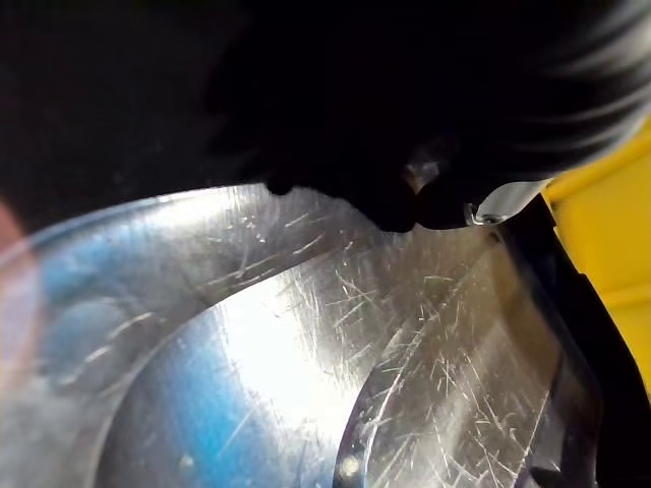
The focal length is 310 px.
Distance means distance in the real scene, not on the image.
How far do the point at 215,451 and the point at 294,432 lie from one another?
0.061ft

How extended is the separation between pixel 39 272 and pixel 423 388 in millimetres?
104

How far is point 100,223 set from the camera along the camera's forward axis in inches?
2.85

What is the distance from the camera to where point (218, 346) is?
0.247 ft

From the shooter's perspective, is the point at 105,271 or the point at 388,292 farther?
the point at 388,292

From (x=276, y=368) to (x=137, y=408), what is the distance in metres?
0.030

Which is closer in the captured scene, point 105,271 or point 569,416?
point 105,271

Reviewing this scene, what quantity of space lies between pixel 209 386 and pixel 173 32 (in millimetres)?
79

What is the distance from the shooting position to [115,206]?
0.245 ft

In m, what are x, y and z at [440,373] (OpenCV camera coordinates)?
(0.036, 0.041, 0.104)

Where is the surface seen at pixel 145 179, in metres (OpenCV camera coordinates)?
(-0.047, -0.019, 0.078)

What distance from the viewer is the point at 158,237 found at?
0.077 m

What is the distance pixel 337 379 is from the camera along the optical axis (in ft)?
0.276

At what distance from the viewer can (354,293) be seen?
9.5cm

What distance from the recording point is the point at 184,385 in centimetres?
7.0

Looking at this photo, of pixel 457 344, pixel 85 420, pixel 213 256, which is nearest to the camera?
pixel 85 420

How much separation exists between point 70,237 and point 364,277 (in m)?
0.076

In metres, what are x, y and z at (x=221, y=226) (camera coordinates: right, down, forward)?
(-0.030, -0.008, 0.083)

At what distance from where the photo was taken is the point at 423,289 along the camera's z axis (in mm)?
112

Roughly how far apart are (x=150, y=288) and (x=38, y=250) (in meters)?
0.023

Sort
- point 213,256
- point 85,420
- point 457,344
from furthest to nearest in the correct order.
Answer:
1. point 457,344
2. point 213,256
3. point 85,420

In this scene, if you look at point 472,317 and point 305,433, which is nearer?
point 305,433

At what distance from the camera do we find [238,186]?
0.086 metres
